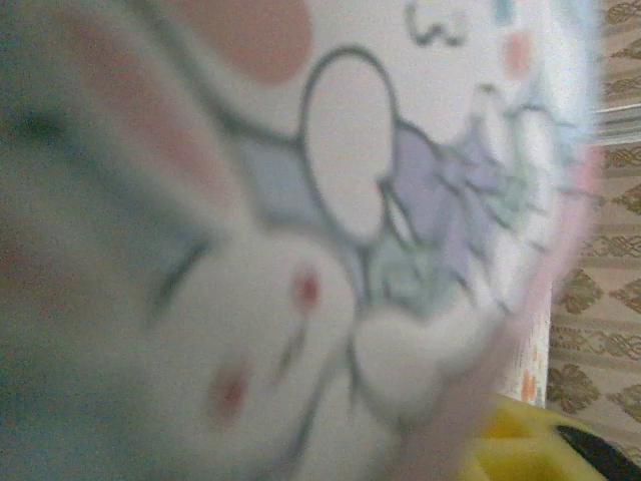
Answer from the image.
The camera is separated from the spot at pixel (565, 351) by 568 millimetres.
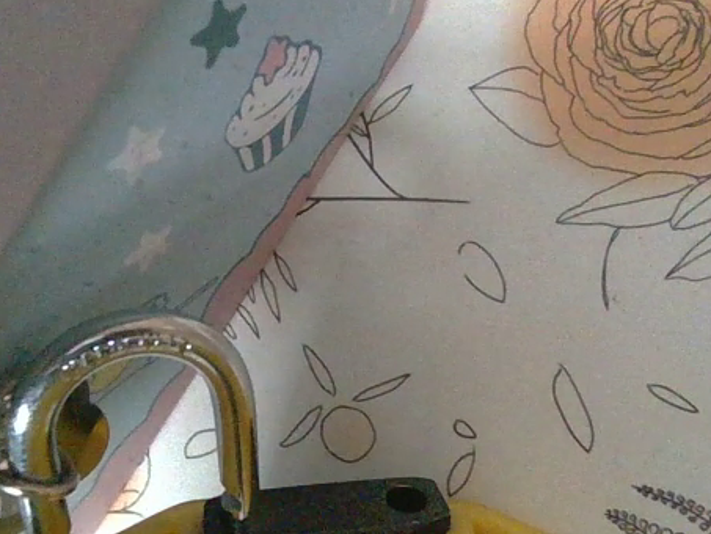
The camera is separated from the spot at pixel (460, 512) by 86 millimetres.
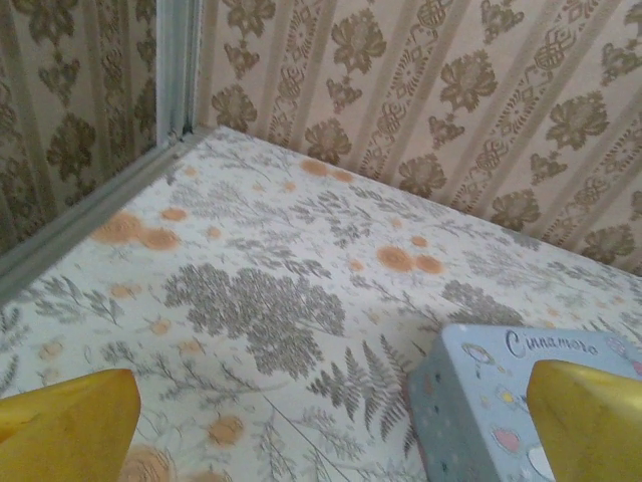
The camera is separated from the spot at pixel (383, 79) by 492 millimetres.
